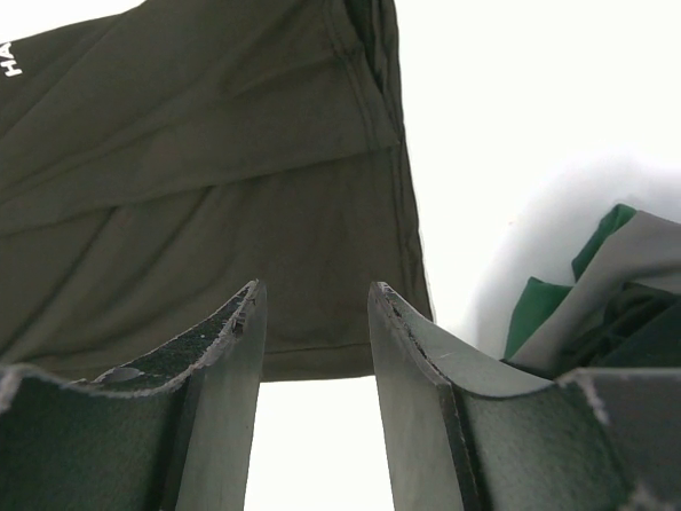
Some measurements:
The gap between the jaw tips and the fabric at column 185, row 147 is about 8.4 in.
